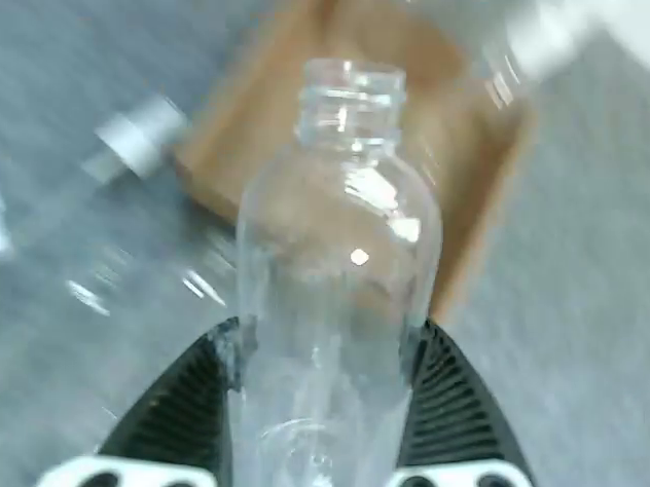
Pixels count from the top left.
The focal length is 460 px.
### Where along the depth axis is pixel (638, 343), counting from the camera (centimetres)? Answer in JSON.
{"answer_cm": 30.0}

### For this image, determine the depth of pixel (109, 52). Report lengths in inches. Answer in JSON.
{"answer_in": 10.8}

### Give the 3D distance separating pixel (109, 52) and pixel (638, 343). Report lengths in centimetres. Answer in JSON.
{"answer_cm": 37.6}

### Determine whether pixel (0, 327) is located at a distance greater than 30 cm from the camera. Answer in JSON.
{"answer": false}

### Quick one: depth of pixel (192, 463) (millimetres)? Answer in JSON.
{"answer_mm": 82}

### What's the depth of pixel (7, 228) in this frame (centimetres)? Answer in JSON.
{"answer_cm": 24.2}

